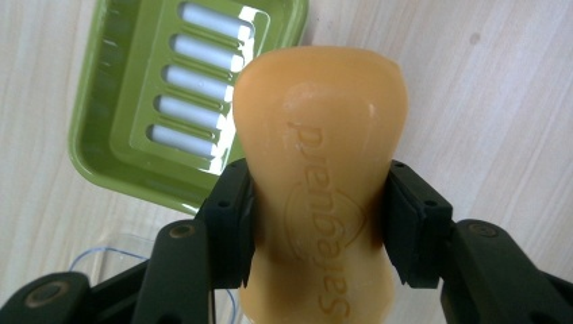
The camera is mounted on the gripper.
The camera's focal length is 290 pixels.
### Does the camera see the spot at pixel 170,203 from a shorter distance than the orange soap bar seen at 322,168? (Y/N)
N

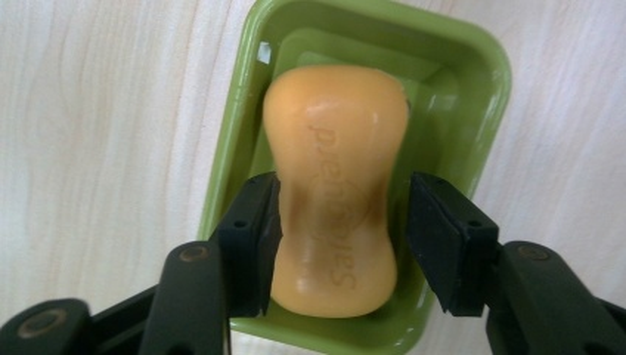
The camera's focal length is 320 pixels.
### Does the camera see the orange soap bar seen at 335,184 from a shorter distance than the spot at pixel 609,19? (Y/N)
Y

